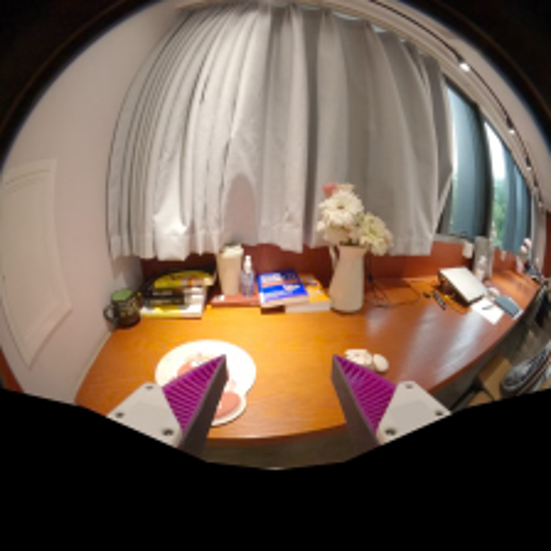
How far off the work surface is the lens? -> The camera is at 365 millimetres.
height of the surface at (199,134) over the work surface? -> It's 533 millimetres up.
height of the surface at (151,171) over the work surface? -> Its height is 440 millimetres.
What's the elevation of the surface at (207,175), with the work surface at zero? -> Its height is 410 millimetres.
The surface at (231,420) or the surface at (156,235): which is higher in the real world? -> The surface at (156,235) is higher.
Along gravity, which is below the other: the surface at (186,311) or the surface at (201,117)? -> The surface at (186,311) is lower.
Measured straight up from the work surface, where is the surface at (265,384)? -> It's 0 millimetres up.
